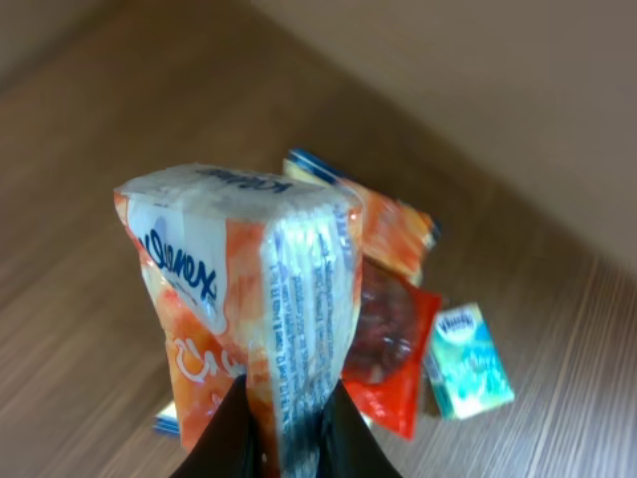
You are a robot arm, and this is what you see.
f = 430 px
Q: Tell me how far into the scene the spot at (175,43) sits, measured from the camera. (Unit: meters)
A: Roughly 0.389 meters
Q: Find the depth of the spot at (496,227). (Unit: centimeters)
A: Roughly 41.4 centimeters
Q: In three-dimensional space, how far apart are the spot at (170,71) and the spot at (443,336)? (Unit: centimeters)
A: Roughly 32.3 centimeters
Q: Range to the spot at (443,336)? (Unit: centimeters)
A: Roughly 33.4 centimeters
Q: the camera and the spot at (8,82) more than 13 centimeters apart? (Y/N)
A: Y
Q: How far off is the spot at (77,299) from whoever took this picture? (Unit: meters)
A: Roughly 0.287 meters
